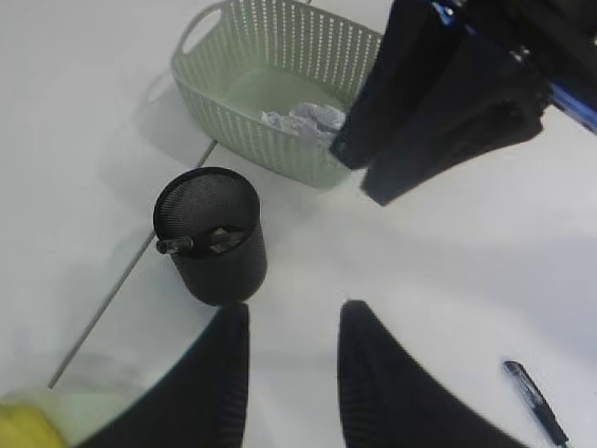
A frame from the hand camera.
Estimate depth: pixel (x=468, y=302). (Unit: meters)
Approximately 0.471 meters.
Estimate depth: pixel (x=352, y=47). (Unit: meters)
Approximately 0.536 meters.
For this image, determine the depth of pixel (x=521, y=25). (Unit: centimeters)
Approximately 17.9 centimeters.
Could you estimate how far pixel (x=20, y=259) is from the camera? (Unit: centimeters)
Approximately 49.9 centimeters.
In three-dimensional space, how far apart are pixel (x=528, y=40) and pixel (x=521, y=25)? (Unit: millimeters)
Approximately 6 millimeters.
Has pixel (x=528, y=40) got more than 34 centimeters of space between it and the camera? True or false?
False.
